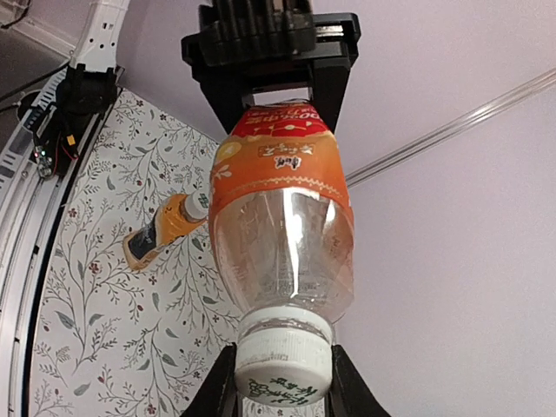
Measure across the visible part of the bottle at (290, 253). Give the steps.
Actual span ≈ 5.3 cm
Opposite edges: (217, 265), (352, 244)
Apparent span = √((352 - 217)² + (265 - 244)²) = 137 px
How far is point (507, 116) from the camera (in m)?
0.639
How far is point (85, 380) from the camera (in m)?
0.298
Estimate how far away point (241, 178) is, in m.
0.112
